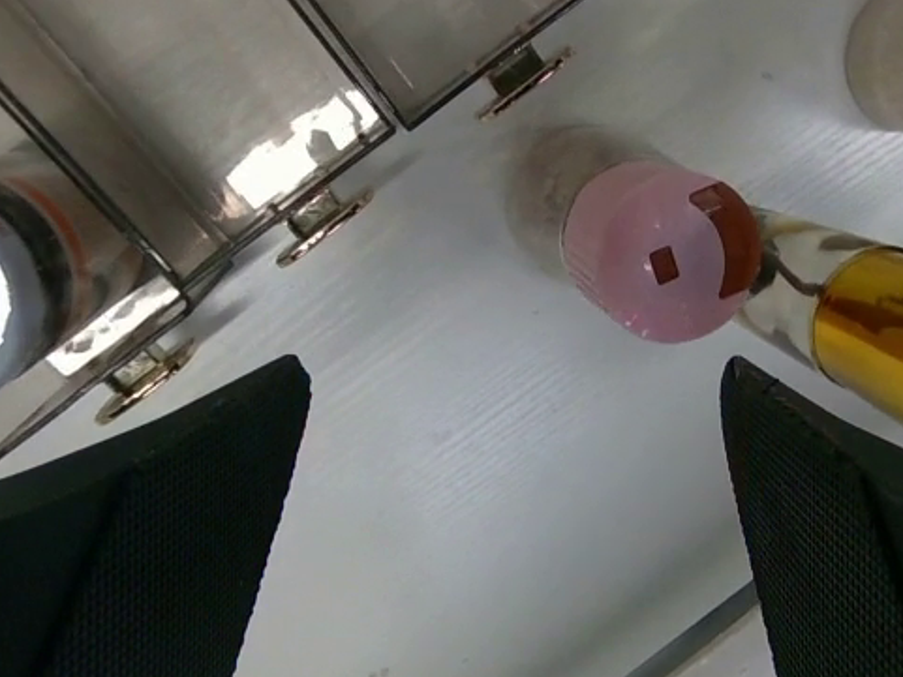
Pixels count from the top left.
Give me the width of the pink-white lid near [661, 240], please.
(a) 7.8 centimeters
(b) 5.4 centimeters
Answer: (b)
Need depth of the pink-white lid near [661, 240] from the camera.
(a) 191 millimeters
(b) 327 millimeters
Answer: (a)
